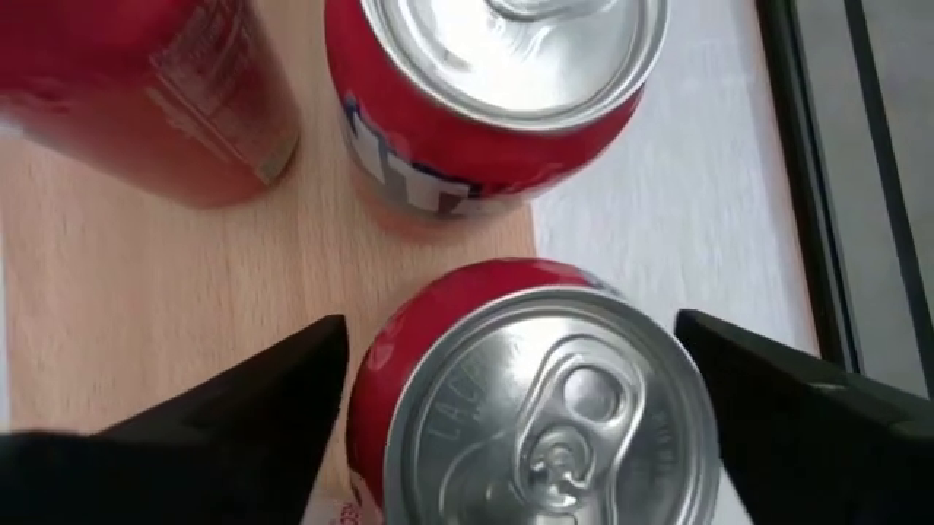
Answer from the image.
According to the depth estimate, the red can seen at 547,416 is 68mm from the camera.
